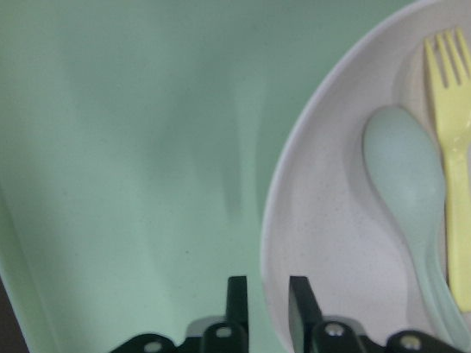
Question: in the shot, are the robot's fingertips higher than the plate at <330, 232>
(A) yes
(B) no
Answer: B

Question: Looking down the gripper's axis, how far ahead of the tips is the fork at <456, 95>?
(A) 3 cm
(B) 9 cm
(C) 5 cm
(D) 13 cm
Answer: C

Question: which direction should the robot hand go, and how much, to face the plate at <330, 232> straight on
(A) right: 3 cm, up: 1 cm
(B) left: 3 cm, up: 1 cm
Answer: A

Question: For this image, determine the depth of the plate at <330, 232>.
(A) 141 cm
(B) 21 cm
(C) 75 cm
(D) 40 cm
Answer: B

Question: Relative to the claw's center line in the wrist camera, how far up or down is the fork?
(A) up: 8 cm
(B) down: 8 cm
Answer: A

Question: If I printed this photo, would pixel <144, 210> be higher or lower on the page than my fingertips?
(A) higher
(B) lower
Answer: A

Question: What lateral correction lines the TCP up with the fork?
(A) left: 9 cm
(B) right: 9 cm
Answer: B

